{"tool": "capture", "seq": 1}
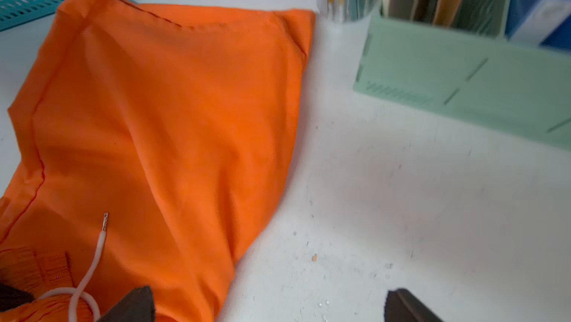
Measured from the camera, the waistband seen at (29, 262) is 22.7 cm away.
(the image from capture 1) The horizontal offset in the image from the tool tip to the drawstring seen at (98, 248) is 17.5 cm left.
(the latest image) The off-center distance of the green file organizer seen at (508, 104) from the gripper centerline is 18.5 cm right.
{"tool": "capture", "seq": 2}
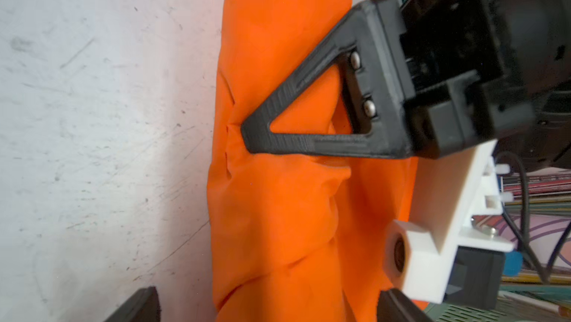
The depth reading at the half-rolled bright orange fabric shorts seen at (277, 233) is 11.9 cm.
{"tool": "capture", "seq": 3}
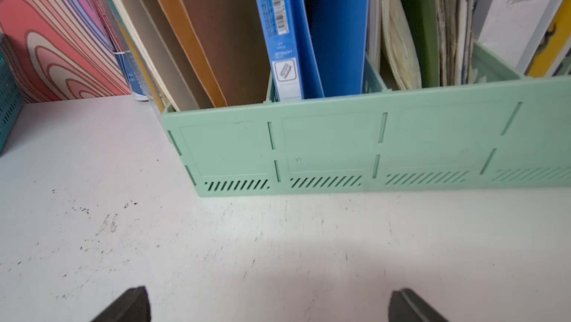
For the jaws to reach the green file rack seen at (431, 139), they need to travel 11.6 cm right, 1.7 cm up and 11.6 cm forward.
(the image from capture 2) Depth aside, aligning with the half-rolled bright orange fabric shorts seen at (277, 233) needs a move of 0.1 cm left and 0.7 cm up.
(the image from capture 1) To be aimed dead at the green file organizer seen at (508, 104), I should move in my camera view up.
